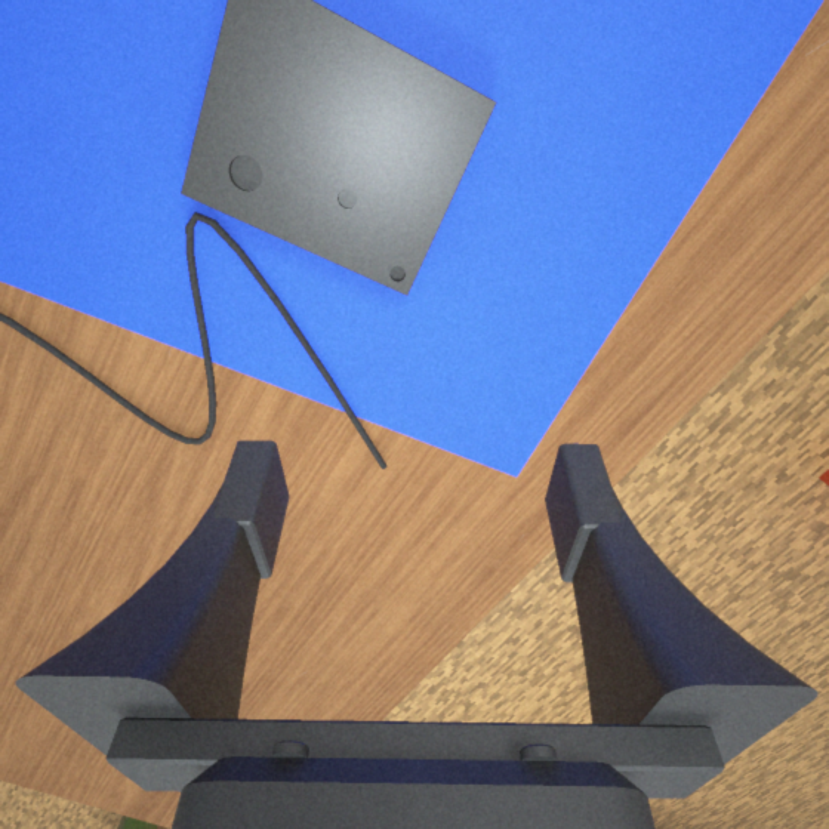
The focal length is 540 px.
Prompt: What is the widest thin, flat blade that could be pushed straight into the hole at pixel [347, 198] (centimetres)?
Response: 1.0 cm

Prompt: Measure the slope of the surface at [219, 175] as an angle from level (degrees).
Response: 0 degrees

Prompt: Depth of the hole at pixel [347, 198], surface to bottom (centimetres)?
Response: 0.4 cm

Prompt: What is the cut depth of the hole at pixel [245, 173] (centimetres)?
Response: 0.4 cm

